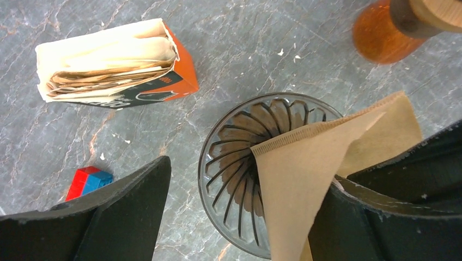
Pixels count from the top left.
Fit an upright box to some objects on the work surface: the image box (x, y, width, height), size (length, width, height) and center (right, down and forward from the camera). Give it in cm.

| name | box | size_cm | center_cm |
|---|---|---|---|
| coffee filter box | [35, 18, 164, 91] | [14.2, 6.7, 13.2] | [-11.8, -6.4, 29.5] |

